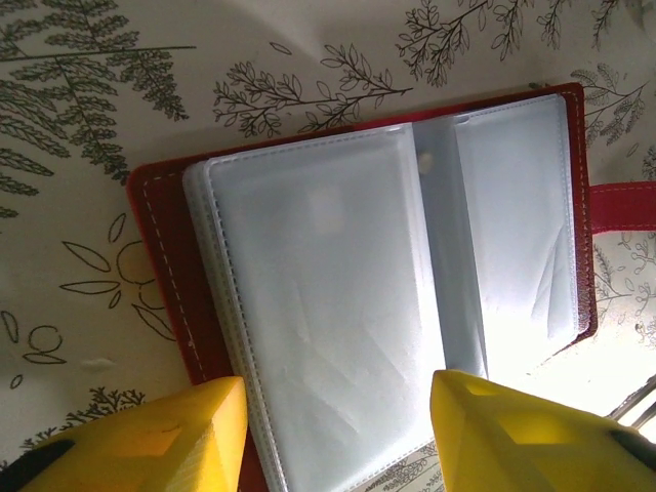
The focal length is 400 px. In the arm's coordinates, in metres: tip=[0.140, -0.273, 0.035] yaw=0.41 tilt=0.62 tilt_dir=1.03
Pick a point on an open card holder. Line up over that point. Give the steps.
Open card holder: at (328, 267)
Going straight down, the gripper lands at: (323, 380)
Offset right in the picture ≈ 0.002 m
Offset up in the picture ≈ 0.029 m
Picture right, in the arm's axes = (cos(yaw), sin(yaw)) = (cos(0.41), sin(0.41)) = (0.917, 0.399)
Picture up, in the arm's axes = (-sin(yaw), cos(yaw)) = (-0.399, 0.917)
Move = offset right × picture right + offset up × picture up = 0.002 × (0.917, 0.399) + 0.029 × (-0.399, 0.917) = (-0.010, 0.027) m
Target = tip + move = (0.140, -0.273) + (-0.010, 0.027) = (0.130, -0.246) m
Distance to move = √((-0.010)² + 0.027²) = 0.029 m
Lined up before moving (within 0.02 m)? 0.029 ≥ 0.02, so no
